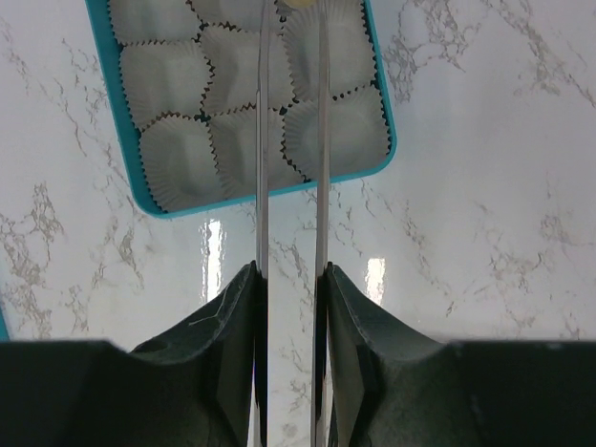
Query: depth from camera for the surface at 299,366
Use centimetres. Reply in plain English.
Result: The camera depth at the surface at 299,366 is 32.0 centimeters.
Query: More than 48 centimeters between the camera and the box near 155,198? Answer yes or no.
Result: no
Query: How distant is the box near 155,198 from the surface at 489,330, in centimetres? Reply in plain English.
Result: As the crow flies, the surface at 489,330 to the box near 155,198 is 28.6 centimeters.
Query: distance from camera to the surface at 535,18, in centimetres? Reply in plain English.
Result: The distance from the camera to the surface at 535,18 is 27.6 centimeters.
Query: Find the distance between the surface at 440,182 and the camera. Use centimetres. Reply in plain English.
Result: The surface at 440,182 is at a depth of 29.4 centimeters.
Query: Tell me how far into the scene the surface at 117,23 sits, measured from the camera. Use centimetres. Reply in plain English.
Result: The depth of the surface at 117,23 is 27.9 centimeters.
